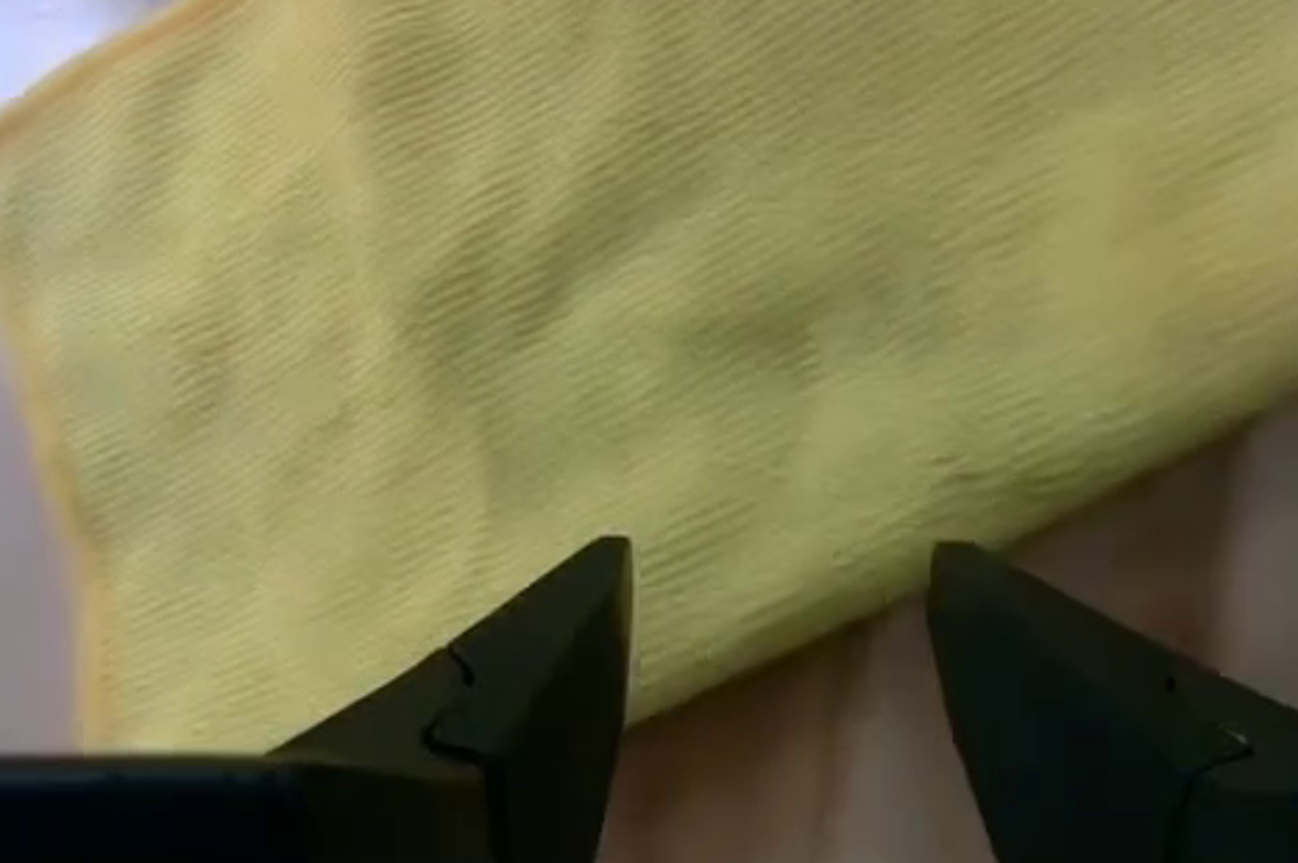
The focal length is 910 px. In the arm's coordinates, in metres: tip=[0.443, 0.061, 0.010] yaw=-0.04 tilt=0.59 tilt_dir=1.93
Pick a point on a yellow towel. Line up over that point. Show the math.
Yellow towel: pixel (753, 240)
Spot straight below the gripper: (815, 587)
Gap right in the image ≈ -0.008 m
Gap up in the image ≈ 0.050 m
Image right, in the arm's axes = (cos(yaw), sin(yaw)) = (cos(-0.04), sin(-0.04)) = (0.999, -0.040)
Image up, in the arm's axes = (-sin(yaw), cos(yaw)) = (0.040, 0.999)
Move = gap right * image right + gap up * image up = -0.008 * (0.999, -0.040) + 0.050 * (0.040, 0.999) = (-0.006, 0.050) m
Target = tip + move = (0.443, 0.061) + (-0.006, 0.050) = (0.437, 0.111) m
Length of the move = sqrt((-0.006)^2 + 0.050^2) = 0.050 m
Lined up already (within 0.02 m)? 0.050 >= 0.02, so no
